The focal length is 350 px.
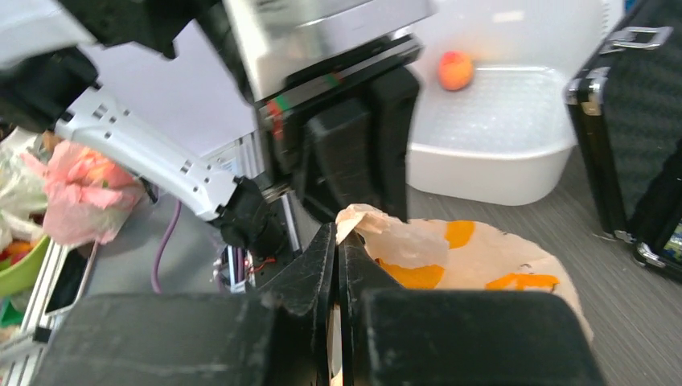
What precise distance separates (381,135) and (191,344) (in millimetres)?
130

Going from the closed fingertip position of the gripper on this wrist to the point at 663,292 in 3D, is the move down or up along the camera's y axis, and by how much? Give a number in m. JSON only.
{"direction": "down", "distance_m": 0.089}

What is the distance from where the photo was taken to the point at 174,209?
0.72m

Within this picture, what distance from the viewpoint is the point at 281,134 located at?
140mm

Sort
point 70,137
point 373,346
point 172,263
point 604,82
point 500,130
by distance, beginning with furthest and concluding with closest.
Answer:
point 172,263, point 500,130, point 70,137, point 604,82, point 373,346

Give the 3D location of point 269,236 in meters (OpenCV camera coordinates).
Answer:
(-0.113, 0.065, 0.531)

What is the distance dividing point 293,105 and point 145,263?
2.180 feet

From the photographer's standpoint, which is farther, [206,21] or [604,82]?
[604,82]

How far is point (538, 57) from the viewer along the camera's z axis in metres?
0.58

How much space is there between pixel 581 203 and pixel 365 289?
48.0cm

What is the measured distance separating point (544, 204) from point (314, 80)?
44.0cm

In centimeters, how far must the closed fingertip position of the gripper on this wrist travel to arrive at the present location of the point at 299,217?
46.0

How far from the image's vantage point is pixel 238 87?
0.609 ft

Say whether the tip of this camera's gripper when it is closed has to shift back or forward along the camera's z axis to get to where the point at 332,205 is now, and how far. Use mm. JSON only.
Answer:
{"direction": "forward", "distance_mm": 49}

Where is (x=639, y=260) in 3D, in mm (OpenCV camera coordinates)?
(324, 72, 375)

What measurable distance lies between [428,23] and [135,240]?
700mm

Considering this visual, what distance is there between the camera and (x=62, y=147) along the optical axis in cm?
74.7

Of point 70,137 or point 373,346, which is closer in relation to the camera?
point 373,346

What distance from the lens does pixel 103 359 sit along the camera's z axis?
30 mm

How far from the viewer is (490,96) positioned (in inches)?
23.87

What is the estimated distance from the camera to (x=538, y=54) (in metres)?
0.58

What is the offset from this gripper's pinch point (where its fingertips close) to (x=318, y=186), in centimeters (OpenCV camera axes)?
(-1.0, -2.1, 4.4)

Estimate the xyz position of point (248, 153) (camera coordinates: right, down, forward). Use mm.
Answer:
(-205, -88, 752)

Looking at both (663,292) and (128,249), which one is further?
(128,249)

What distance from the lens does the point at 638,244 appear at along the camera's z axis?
0.37 meters

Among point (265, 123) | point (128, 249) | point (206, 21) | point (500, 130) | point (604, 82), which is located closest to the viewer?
point (265, 123)

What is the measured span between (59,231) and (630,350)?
930mm
